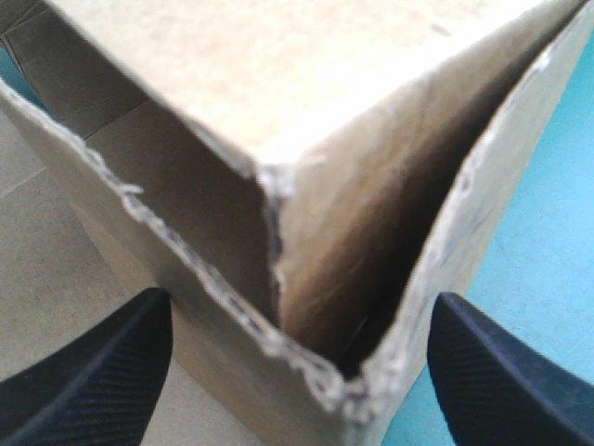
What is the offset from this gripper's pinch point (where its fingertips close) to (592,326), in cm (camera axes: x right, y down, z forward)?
(14.6, 3.0, 10.7)

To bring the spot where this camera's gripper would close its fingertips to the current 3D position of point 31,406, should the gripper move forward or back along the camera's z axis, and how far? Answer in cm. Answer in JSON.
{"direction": "back", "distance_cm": 5.5}

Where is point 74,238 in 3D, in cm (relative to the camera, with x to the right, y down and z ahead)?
(-14.5, 2.4, 30.3)

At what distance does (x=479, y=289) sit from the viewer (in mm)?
247

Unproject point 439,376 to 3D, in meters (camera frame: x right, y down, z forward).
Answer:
(0.035, 0.043, 0.114)

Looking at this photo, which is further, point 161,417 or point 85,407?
point 161,417

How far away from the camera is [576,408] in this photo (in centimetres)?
7.0

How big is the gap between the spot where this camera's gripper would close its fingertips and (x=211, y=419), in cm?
13.7

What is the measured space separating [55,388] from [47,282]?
0.244 m

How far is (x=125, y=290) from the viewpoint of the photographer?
0.274m

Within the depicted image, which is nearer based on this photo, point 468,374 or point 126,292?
point 468,374

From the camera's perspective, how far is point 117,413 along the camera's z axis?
0.090 meters

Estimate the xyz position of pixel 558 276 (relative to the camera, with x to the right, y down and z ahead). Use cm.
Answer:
(13.9, 4.0, 24.5)

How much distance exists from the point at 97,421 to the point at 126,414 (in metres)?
0.014

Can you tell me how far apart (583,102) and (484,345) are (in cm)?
27.4

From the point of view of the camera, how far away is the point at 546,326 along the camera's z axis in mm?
233

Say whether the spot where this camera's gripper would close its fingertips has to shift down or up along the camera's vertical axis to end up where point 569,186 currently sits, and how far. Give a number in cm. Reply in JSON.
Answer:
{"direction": "up", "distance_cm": 4.1}

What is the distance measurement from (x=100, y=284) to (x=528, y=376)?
25.7 centimetres

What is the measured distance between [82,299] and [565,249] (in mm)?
278

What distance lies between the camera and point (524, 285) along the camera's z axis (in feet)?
0.804

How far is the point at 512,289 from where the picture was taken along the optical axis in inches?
9.65

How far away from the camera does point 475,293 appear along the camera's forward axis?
24.7 centimetres

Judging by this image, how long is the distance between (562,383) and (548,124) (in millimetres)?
260

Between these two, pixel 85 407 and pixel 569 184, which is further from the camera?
pixel 569 184

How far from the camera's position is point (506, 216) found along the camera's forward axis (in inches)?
10.53
